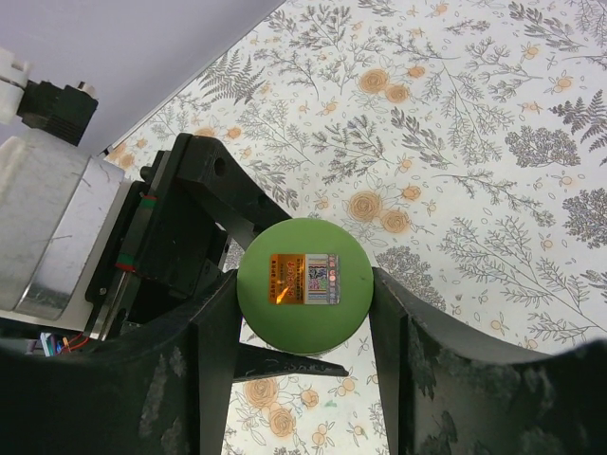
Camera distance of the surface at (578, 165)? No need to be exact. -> That's 38 cm.
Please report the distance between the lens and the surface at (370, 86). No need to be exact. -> Roughly 50 cm.
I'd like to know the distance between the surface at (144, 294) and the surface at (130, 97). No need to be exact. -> They're about 62 cm apart.
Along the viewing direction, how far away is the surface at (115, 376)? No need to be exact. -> 5 cm or so.
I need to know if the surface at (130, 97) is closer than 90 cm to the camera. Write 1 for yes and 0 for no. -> 1
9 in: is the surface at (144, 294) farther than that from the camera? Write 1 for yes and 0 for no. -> 0
